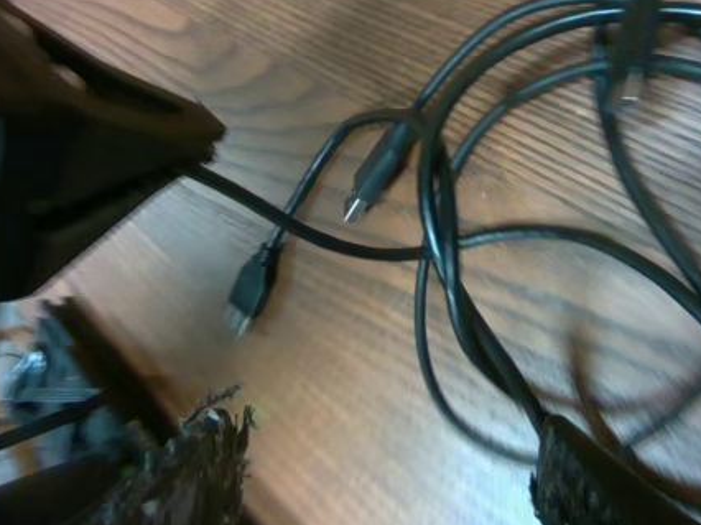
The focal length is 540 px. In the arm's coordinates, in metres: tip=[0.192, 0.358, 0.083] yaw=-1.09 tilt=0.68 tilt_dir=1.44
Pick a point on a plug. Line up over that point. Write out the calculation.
Plug: pixel (249, 295)
Spot straight below the gripper: (557, 338)
Error right in the picture ≈ -0.143 m
Error up in the picture ≈ 0.002 m
Picture right, in the arm's axes = (cos(yaw), sin(yaw)) = (cos(-1.09), sin(-1.09)) = (0.462, -0.887)
Picture up, in the arm's axes = (-sin(yaw), cos(yaw)) = (0.887, 0.462)
Move = error right · picture right + error up · picture up = -0.143 · (0.462, -0.887) + 0.002 · (0.887, 0.462) = (-0.064, 0.128) m
New position = tip + move = (0.192, 0.358) + (-0.064, 0.128) = (0.128, 0.486) m
Distance to move = √((-0.064)² + 0.128²) = 0.143 m
Lined up already (within 0.02 m)? 0.143 ≥ 0.02, so no
